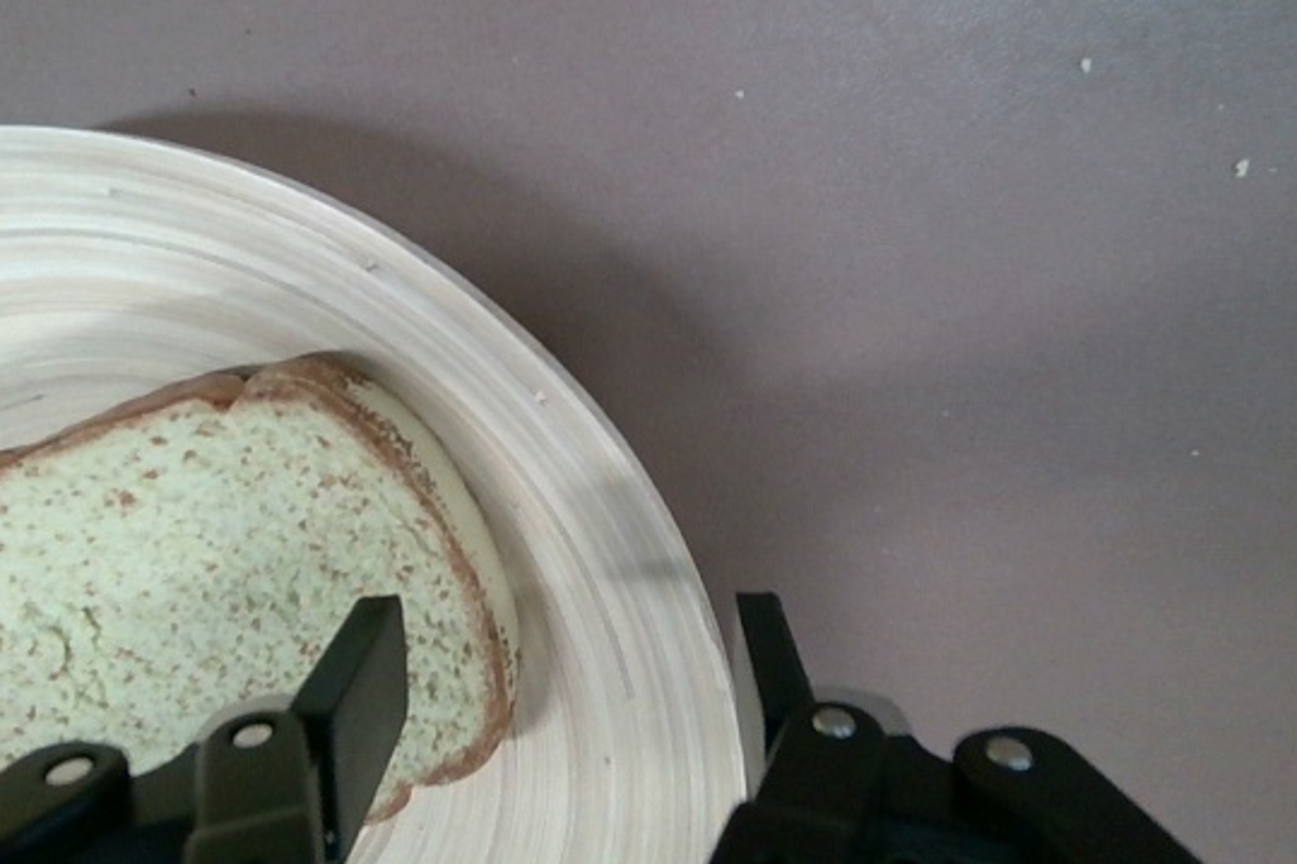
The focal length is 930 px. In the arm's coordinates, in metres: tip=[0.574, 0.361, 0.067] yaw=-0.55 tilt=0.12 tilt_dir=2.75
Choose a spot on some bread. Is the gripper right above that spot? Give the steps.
Bread: at (119, 581)
Going straight down, the gripper lands at: (594, 561)
Gap right in the image ~ -0.105 m
Gap up in the image ~ -0.007 m
Image right, in the arm's axes = (cos(yaw), sin(yaw)) = (cos(-0.55), sin(-0.55)) = (0.853, -0.523)
Image up, in the arm's axes = (-sin(yaw), cos(yaw)) = (0.523, 0.853)
Move = gap right * image right + gap up * image up = -0.105 * (0.853, -0.523) + (-0.007) * (0.523, 0.853) = (-0.093, 0.049) m
Goal = tip + move = (0.574, 0.361) + (-0.093, 0.049) = (0.481, 0.410) m
Length of the move = sqrt((-0.093)**2 + 0.049**2) = 0.105 m
Lined up (within 0.02 m)? 0.105 >= 0.02, so no
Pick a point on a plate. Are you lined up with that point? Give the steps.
Plate: at (49, 275)
Going straight down, the gripper lands at: (594, 561)
Gap right in the image ~ -0.120 m
Gap up in the image ~ 0.060 m
Image right, in the arm's axes = (cos(yaw), sin(yaw)) = (cos(-0.55), sin(-0.55)) = (0.853, -0.523)
Image up, in the arm's axes = (-sin(yaw), cos(yaw)) = (0.523, 0.853)
Move = gap right * image right + gap up * image up = -0.120 * (0.853, -0.523) + 0.060 * (0.523, 0.853) = (-0.071, 0.114) m
Goal = tip + move = (0.574, 0.361) + (-0.071, 0.114) = (0.503, 0.475) m
Length of the move = sqrt((-0.071)**2 + 0.114**2) = 0.134 m
Lined up (within 0.02 m)? 0.134 >= 0.02, so no
